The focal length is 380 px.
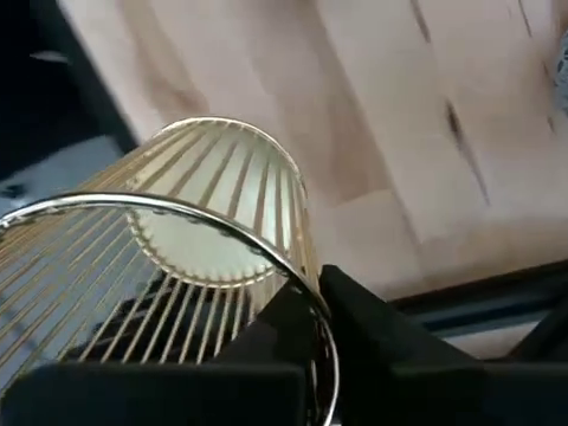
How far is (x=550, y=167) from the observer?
0.200m

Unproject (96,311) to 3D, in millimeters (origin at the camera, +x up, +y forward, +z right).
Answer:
(-35, 132, -66)

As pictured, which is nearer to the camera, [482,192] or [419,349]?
[419,349]

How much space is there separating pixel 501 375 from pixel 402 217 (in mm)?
209

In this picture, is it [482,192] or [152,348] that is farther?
[482,192]

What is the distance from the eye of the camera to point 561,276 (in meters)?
0.208

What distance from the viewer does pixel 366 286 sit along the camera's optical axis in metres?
0.261

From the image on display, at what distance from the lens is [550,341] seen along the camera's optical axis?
0.599ft

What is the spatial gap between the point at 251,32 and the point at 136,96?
0.099 metres

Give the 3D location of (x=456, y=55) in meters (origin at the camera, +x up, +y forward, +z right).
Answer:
(0.080, 0.196, 0.087)

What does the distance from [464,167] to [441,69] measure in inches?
2.15

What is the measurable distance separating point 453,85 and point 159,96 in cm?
18.5

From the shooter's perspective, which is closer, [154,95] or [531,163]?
[531,163]

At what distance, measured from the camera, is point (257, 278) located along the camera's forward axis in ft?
0.492

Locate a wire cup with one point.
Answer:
[134, 272]

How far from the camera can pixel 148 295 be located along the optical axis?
0.145 metres

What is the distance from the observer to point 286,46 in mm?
220

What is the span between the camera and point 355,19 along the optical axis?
0.667ft
